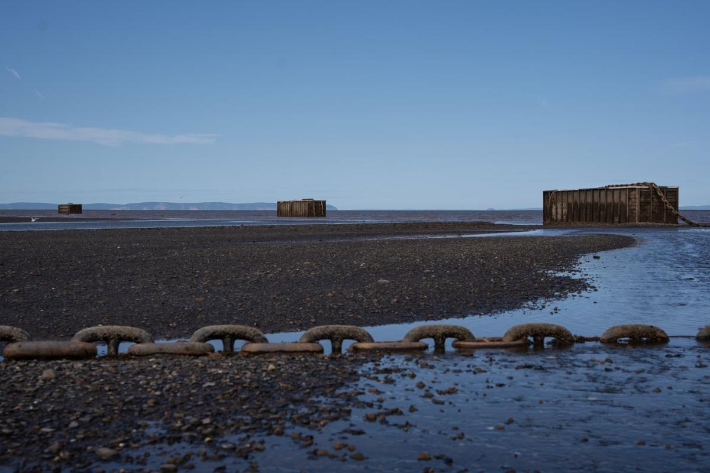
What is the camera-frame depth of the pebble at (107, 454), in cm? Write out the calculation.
Opposite edges: (95, 453), (117, 453)
Actual size across the line of sight ≈ 15.7 cm
Size in pixels = 117 - 95 = 22 px
Focal length ≈ 640 px
Depth = focal length × actual size / size in pixels = 640 × 15.7 / 22 = 456.7 cm
